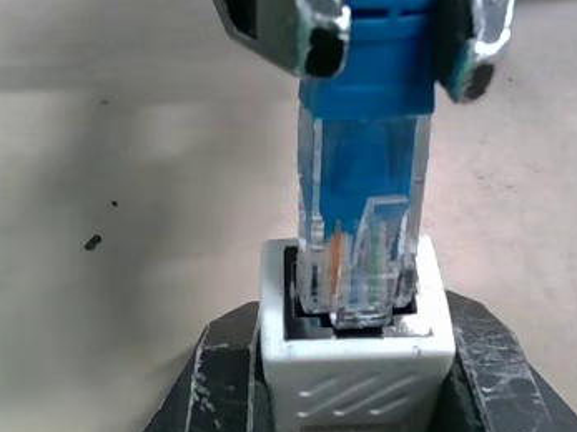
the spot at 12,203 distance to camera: 5 in
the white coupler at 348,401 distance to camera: 3 in
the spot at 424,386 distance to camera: 3 in
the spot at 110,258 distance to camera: 5 in
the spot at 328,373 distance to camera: 3 in
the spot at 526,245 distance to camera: 5 in
